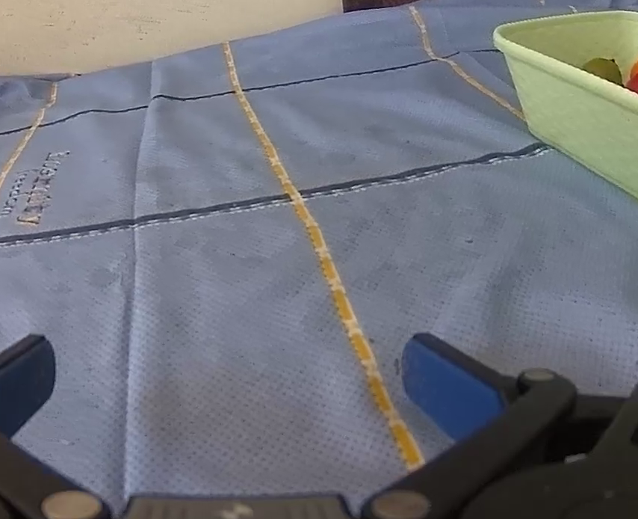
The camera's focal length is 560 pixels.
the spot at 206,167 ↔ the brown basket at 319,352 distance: Not visible
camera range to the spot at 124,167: 284 mm
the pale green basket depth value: 223 mm
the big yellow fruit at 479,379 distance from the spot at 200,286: Big yellow fruit not visible
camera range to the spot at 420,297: 194 mm
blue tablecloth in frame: 1
